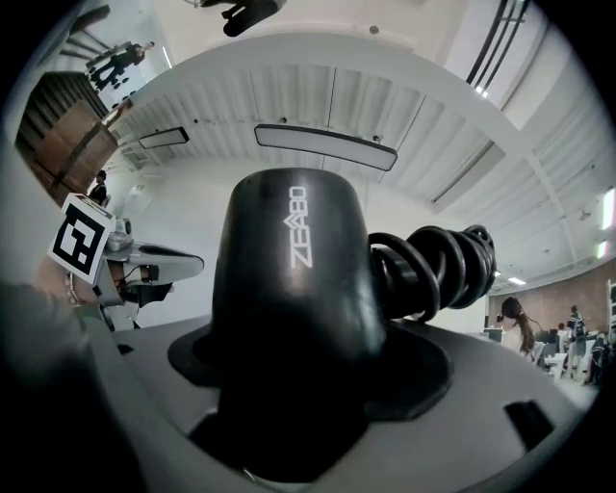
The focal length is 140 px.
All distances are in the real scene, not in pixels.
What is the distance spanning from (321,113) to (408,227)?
1479 mm

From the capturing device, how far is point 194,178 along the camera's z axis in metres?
1.633

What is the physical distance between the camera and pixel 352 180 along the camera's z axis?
165.5 centimetres

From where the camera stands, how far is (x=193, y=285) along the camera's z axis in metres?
1.161

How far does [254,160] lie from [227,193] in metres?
0.613

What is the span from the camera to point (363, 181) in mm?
1655

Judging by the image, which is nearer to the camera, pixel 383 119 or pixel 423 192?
pixel 383 119

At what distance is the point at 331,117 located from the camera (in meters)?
1.093

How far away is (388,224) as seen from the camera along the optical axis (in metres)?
1.443

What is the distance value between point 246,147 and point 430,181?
2.319m

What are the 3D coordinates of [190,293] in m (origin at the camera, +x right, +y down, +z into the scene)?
(-1.134, 0.492, 1.133)

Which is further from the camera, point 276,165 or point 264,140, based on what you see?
point 276,165

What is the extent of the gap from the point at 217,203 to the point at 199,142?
1.130 meters

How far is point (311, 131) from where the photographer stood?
962 millimetres

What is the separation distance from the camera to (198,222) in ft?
4.571

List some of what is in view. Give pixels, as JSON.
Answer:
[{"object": "coiled black cord", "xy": [437, 266]}]

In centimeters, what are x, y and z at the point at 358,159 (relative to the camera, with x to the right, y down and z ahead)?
(41.9, -68.5, 106.8)
